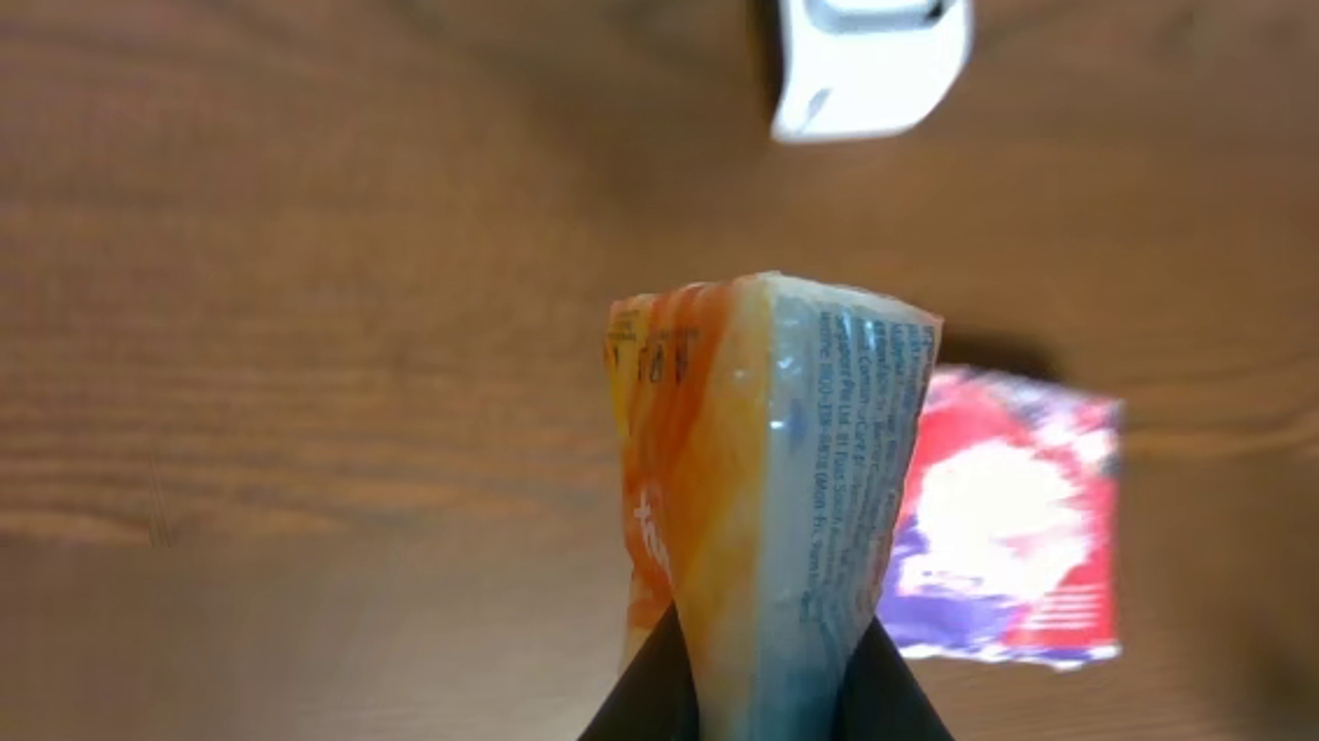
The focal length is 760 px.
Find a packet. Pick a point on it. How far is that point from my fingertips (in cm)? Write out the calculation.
Where the fingertips would meet: pixel (744, 639), depth ~ 9.5 cm
Packet: pixel (996, 595), depth ~ 32.8 cm
Ahead = object depth - fingertip depth = 32.8 - 9.5 = 23.3 cm
Right of the fingertips ~ 10.7 cm
Down from the fingertips ~ 6.4 cm
Total distance = sqrt(ahead**2 + right**2 + down**2) = sqrt(23.3**2 + 10.7**2 + 6.4**2) = 26.4 cm
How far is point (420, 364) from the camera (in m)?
0.343
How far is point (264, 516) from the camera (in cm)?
32.1
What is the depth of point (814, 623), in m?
0.068
